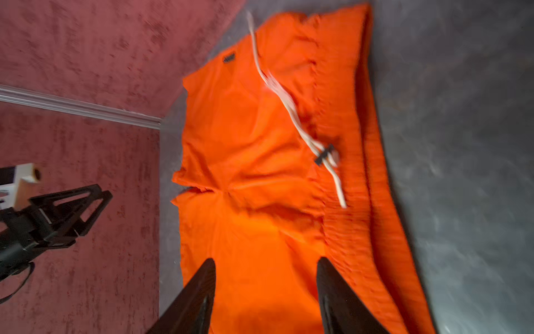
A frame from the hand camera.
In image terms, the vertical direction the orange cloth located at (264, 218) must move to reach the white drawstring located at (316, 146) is up.
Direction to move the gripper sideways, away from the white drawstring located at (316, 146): left.
